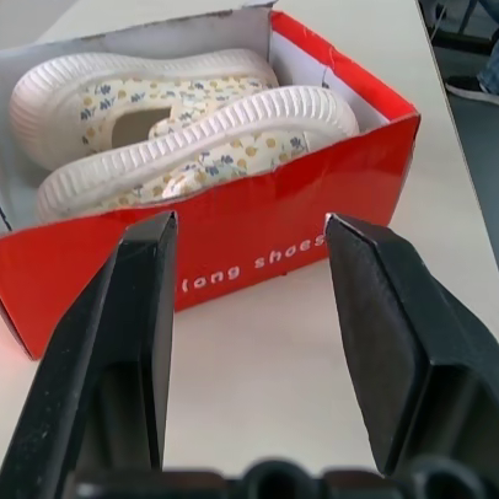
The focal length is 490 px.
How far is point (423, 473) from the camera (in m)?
0.06
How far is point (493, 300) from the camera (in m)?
0.22
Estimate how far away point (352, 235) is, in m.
0.09
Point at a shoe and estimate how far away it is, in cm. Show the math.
Location: (70, 105)
Edges: (12, 128), (245, 50)
Apparent span = sqrt((245 - 12)^2 + (128 - 50)^2) = 246 px
Real span ≈ 13.5 cm
Depth = focal length * real span / apparent span = 490 * 13.5 / 246 = 26.9 cm
